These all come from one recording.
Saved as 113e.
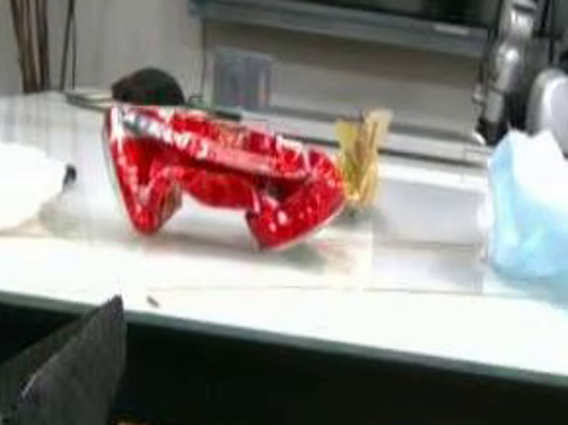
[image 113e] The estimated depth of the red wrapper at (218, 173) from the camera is 339 mm.
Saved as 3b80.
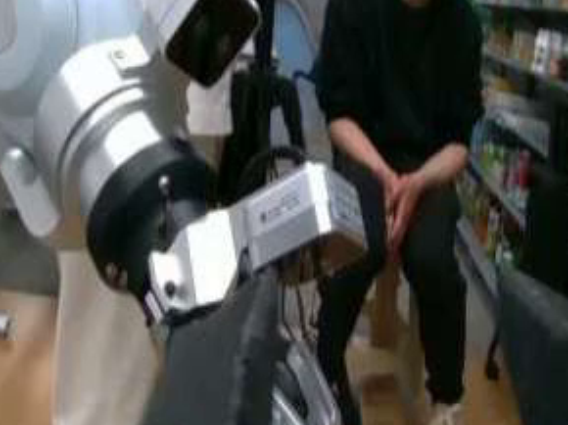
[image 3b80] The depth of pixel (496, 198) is 2950 mm.
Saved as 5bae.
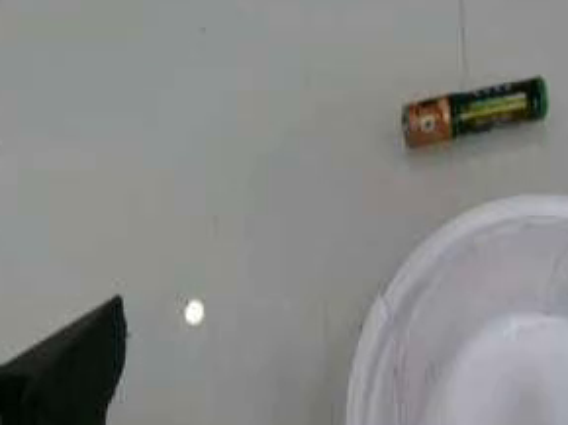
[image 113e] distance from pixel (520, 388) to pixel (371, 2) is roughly 2281 mm
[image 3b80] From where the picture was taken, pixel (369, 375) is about 2213 mm away.
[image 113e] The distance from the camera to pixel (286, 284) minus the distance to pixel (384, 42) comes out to -2120 mm.
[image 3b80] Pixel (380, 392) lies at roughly 2115 mm from the camera.
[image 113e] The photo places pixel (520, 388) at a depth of 251 mm.
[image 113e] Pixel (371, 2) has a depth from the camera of 2430 mm.
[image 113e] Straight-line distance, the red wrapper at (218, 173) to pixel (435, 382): 143 mm.
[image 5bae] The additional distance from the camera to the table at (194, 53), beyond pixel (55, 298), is 40 mm.
